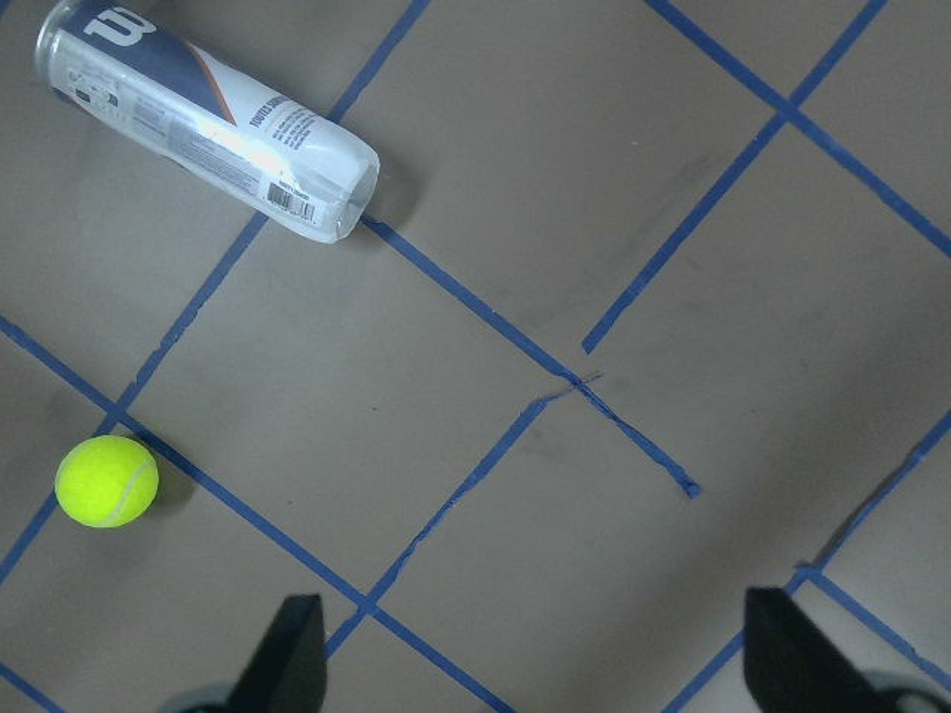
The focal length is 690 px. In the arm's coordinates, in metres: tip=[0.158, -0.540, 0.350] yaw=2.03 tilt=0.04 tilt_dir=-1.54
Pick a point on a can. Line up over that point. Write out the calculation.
Can: at (127, 70)
Where the gripper would land: (516, 394)
Offset right in the picture ≈ -0.235 m
Offset up in the picture ≈ 0.215 m
Picture right, in the arm's axes = (cos(yaw), sin(yaw)) = (cos(2.03), sin(2.03)) = (-0.443, 0.896)
Picture up, in the arm's axes = (-sin(yaw), cos(yaw)) = (-0.896, -0.443)
Move = offset right * picture right + offset up * picture up = -0.235 * (-0.443, 0.896) + 0.215 * (-0.896, -0.443) = (-0.089, -0.306) m
New position = tip + move = (0.158, -0.540) + (-0.089, -0.306) = (0.069, -0.846) m
Distance to move = sqrt((-0.089)^2 + (-0.306)^2) = 0.319 m
Already lined up (within 0.02 m)? 0.319 >= 0.02, so no
